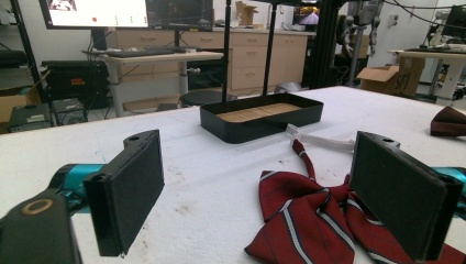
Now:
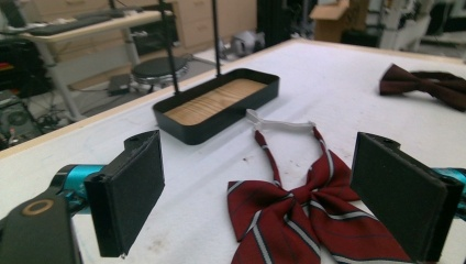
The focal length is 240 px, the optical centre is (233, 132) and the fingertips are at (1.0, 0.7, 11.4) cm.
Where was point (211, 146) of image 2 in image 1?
[248, 147]
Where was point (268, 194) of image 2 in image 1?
[302, 185]
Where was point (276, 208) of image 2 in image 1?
[309, 198]
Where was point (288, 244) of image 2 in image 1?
[319, 232]
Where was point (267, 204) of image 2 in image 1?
[301, 195]
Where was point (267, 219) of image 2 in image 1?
[299, 206]
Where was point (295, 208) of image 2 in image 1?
[330, 202]
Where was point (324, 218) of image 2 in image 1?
[361, 217]
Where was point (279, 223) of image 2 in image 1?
[312, 212]
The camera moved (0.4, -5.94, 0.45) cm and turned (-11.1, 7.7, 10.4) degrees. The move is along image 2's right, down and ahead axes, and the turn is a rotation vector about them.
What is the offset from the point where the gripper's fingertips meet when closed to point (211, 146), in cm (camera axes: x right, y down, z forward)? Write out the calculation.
Same point in image 1: (248, 147)
Lens distortion: small
With the camera's turn undone = (248, 147) rotated by (11.1, -7.7, -10.4) degrees = (214, 100)
Shift in y = 100 − 146 = -46 px
Pixels from centre = 100 − 132 = -32 px
Depth = (focal length × move down − pixels from centre × move ahead) / shift = (240 × (-5.94) − (-32) × 0.45) / (-46) = (-1425.6 − (-14.4)) / (-46) = -1411.2 / (-46) = 30.7 cm
Right of the camera = (x − centre x) × depth / focal length = (211 − 233) × 30.7 / 240 = -2.8 cm
Down from the camera = (y − centre y) × depth / focal length = (146 − 132) × 30.7 / 240 = 1.8 cm
Offset = (right, down, depth) − fingertips = (-2.8, 1.8, 30.7) − (1.0, 0.7, 11.4) = (-3.8, 1.1, 19.3) cm
If I closed now, would that point be between the fingertips? no
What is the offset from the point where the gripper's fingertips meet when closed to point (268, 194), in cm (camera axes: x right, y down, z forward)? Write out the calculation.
Same point in image 1: (302, 185)
Lens distortion: small
With the camera's turn undone = (302, 185) rotated by (11.1, -7.7, -10.4) degrees = (271, 127)
Shift in y = 127 − 194 = -67 px
Pixels from centre = 127 − 132 = -5 px
Depth = (focal length × move down − pixels from centre × move ahead) / shift = (240 × (-5.94) − (-5) × 0.45) / (-67) = (-1425.6 − (-2.25)) / (-67) = -1423.35 / (-67) = 21.2 cm
Right of the camera = (x − centre x) × depth / focal length = (268 − 233) × 21.2 / 240 = 3.1 cm
Down from the camera = (y − centre y) × depth / focal length = (194 − 132) × 21.2 / 240 = 5.5 cm
Offset = (right, down, depth) − fingertips = (3.1, 5.5, 21.2) − (1.0, 0.7, 11.4) = (2.1, 4.8, 9.8) cm
If I closed now, would that point be between the fingertips? no
